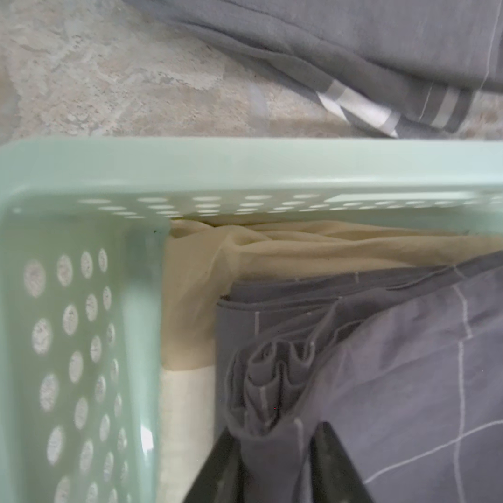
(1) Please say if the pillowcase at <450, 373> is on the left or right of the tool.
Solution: right
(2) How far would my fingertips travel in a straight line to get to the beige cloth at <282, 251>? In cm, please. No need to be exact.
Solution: 6 centimeters
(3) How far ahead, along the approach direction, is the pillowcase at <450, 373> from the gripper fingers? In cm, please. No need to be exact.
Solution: 2 centimeters
